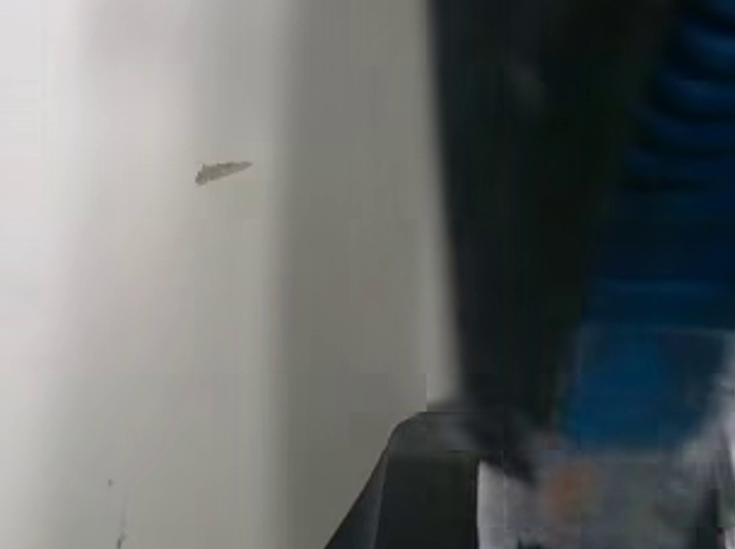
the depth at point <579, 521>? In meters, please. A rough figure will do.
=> about 0.06 metres
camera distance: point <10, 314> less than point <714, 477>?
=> no
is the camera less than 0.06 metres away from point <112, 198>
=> no
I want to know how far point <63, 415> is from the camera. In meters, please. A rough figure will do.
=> about 0.11 metres
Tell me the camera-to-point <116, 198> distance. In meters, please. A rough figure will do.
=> about 0.12 metres
